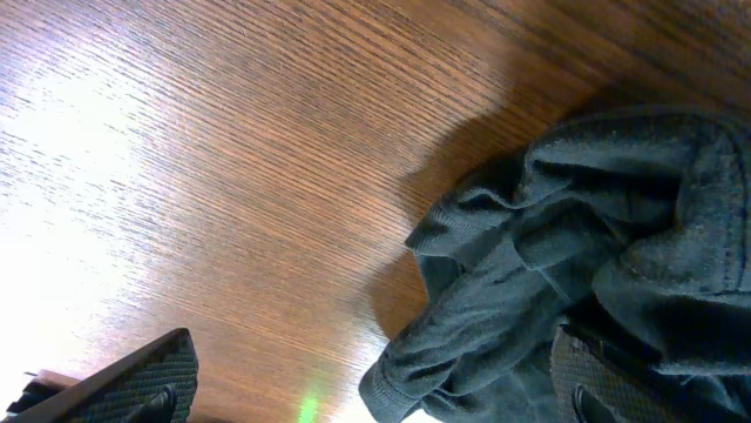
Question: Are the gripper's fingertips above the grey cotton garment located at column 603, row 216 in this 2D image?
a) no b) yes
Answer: a

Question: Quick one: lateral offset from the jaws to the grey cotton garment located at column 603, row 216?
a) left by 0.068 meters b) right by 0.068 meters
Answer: b

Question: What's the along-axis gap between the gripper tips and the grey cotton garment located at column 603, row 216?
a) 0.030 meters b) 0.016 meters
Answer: a

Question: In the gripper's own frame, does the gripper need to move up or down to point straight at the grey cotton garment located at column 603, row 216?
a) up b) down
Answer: a

